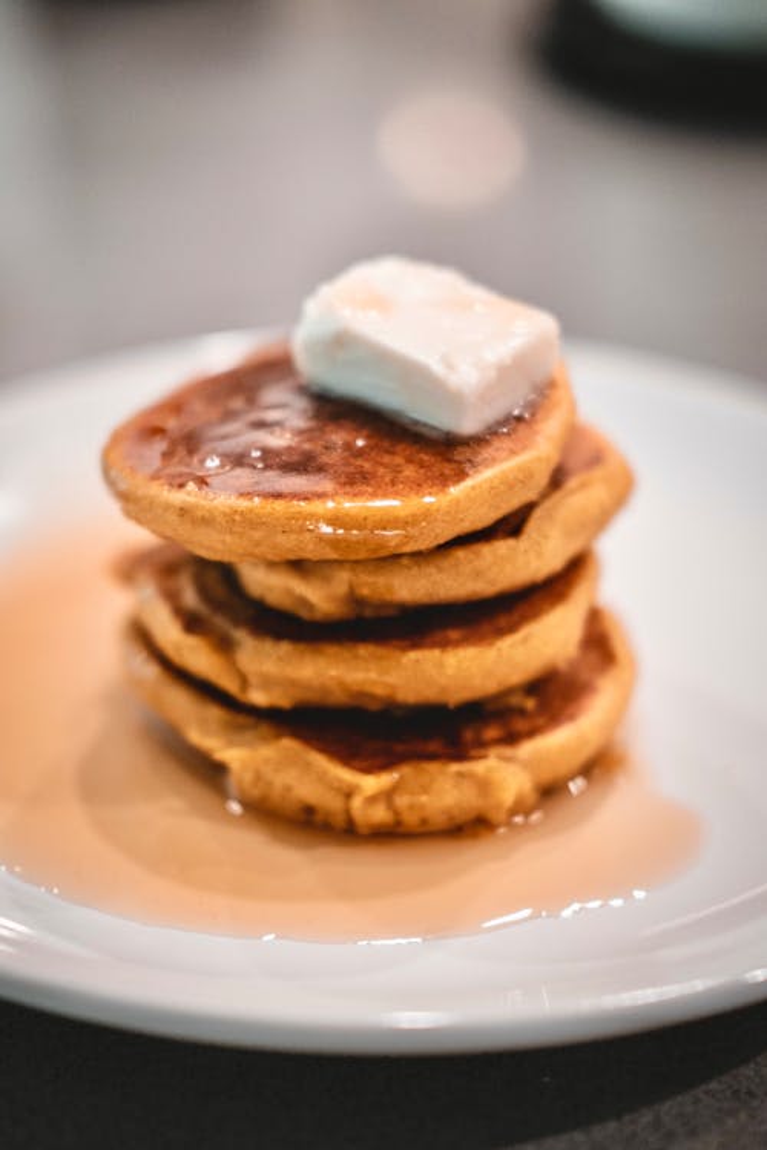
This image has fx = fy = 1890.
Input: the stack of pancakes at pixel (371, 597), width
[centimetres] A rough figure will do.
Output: 9 cm.
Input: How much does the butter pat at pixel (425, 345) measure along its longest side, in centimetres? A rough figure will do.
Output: 4 cm.
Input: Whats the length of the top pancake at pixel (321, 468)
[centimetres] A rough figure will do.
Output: 7 cm.
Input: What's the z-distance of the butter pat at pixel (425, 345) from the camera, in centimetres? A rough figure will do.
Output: 31 cm.
